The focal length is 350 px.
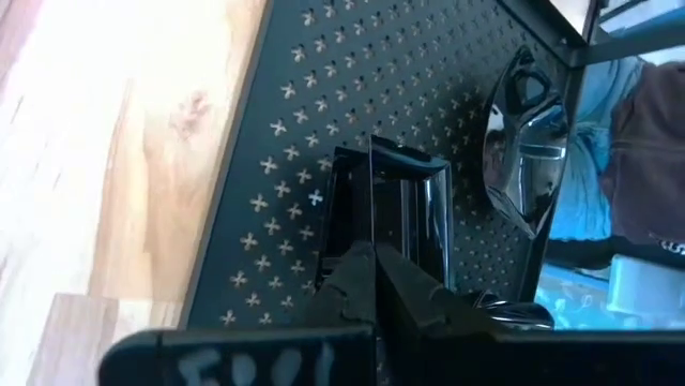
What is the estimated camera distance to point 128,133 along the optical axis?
11.3 centimetres

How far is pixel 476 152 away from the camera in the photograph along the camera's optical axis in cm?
21.2

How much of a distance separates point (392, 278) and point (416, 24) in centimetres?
14.4

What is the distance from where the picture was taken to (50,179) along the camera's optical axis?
104 millimetres

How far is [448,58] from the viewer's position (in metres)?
0.19

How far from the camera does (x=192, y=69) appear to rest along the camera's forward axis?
0.12 meters

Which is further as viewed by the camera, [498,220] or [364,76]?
[498,220]

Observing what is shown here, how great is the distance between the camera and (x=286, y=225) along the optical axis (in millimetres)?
147

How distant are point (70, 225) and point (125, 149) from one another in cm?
2.9

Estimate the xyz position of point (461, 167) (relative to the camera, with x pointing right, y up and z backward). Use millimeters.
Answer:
(69, 17, -206)

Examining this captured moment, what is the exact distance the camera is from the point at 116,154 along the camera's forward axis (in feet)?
0.37

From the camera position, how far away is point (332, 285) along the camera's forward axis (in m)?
0.07

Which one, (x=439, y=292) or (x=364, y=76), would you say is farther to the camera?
(x=364, y=76)

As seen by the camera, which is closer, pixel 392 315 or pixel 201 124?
pixel 392 315

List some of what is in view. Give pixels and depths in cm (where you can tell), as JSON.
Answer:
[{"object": "mesh floor", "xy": [311, 107]}, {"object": "small glossy square plate", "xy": [401, 198], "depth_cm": 14.5}]

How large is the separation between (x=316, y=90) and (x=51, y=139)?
0.302 ft

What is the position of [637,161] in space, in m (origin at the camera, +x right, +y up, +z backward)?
(0.501, 0.060, -0.588)

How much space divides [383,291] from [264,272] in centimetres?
7.2
